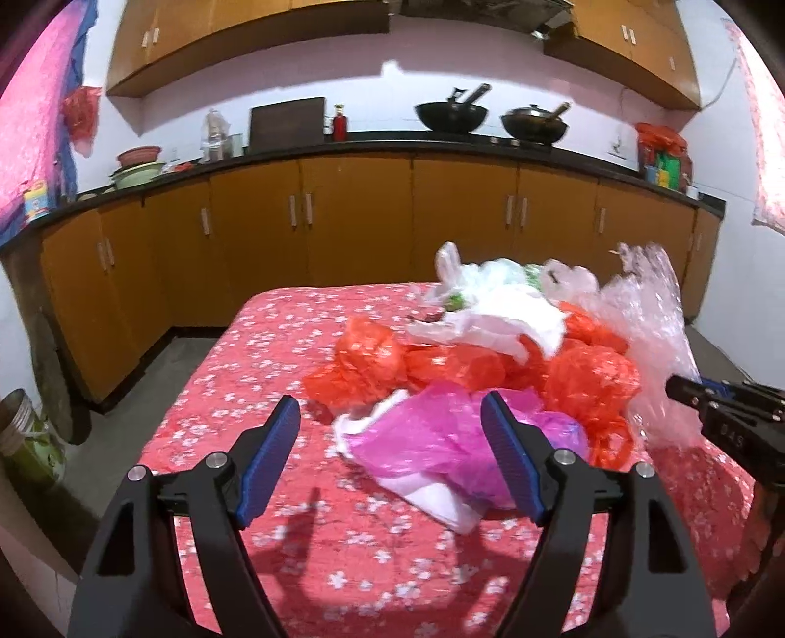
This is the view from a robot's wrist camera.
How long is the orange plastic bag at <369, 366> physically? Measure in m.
0.071 metres.
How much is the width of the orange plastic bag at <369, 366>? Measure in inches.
1.9 inches.
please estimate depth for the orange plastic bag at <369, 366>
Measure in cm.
20.0 centimetres.
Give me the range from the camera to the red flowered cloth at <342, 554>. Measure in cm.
12.2 centimetres.
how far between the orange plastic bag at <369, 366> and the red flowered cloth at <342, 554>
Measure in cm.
12.1 centimetres.
